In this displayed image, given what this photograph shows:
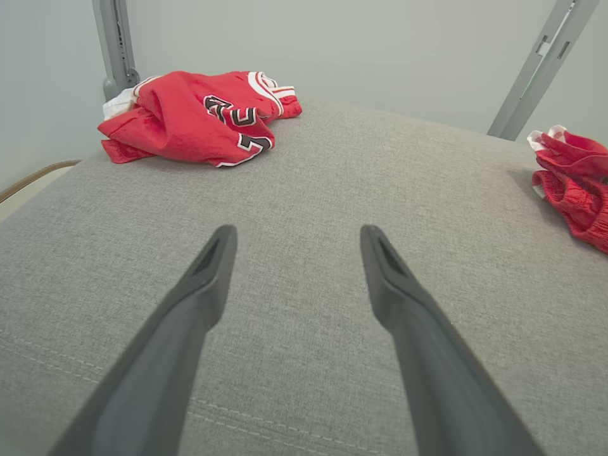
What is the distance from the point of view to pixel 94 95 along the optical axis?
0.683 metres

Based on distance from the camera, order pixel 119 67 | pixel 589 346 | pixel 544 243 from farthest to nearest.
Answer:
pixel 119 67, pixel 544 243, pixel 589 346

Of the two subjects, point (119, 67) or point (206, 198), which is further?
point (119, 67)

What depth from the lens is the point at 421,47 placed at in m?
0.688

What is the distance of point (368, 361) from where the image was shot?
7.68 inches

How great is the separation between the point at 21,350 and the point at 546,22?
3.113 feet

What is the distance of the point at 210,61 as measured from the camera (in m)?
0.782

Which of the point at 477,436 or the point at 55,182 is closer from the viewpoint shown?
the point at 477,436

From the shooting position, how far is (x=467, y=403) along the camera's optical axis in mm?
56

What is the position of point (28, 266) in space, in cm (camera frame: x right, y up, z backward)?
(-19.4, -2.8, -20.3)

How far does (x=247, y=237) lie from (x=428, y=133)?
323mm

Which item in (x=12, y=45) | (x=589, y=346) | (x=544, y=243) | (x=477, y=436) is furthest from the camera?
(x=12, y=45)

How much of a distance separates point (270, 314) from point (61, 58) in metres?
0.708

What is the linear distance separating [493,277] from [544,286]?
0.042m

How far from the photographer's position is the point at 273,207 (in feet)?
0.869

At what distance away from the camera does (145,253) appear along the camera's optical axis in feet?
0.717

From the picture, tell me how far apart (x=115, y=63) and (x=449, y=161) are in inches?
32.17

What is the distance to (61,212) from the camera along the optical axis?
0.239 m

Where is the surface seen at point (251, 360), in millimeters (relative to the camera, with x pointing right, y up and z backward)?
(-32, -80, -188)

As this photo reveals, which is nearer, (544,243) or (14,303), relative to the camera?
(14,303)

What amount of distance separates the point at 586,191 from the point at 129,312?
0.394m

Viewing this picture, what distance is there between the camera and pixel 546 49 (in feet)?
2.135

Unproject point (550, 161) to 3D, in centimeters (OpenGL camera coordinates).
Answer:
(24.6, 6.7, -31.3)
